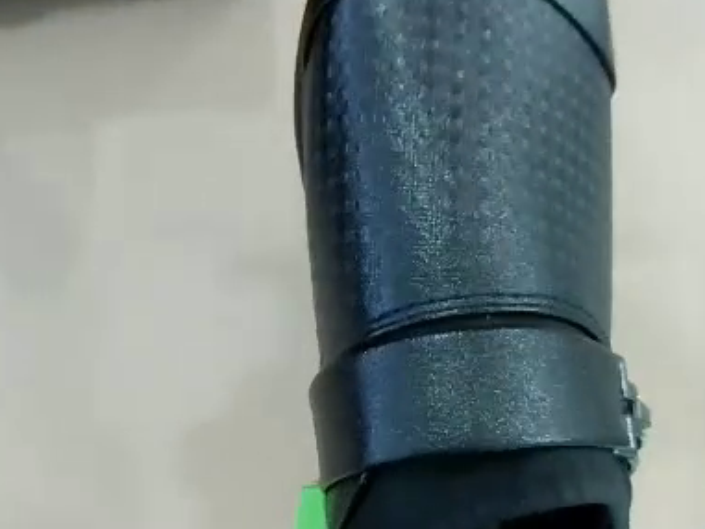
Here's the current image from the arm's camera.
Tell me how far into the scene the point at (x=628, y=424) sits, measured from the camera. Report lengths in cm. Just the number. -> 11.6
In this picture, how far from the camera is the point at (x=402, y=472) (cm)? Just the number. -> 10.4
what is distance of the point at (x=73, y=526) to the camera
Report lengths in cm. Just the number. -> 32.6
